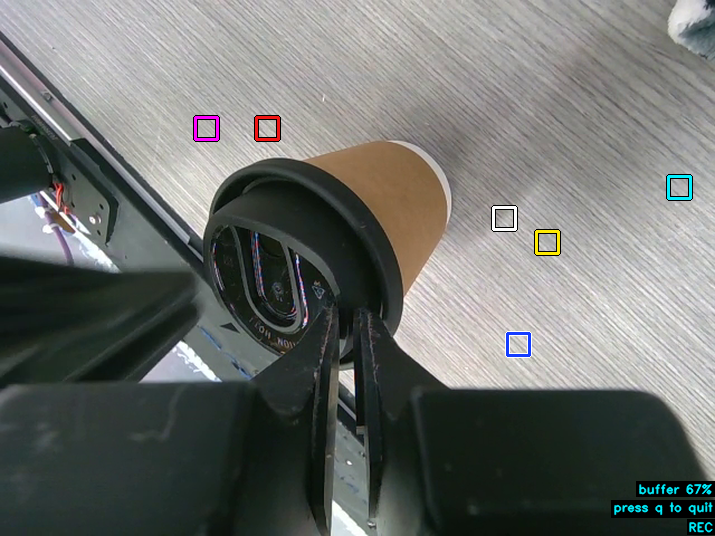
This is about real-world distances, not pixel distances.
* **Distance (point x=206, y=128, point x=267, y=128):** 57 millimeters
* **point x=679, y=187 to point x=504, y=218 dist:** 69 millimeters
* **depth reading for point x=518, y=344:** 238 millimeters
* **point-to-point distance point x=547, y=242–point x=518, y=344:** 64 millimeters
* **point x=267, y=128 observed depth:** 264 millimeters
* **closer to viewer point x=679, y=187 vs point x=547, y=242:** Point x=679, y=187
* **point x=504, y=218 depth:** 210 millimeters
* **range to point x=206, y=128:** 294 millimeters
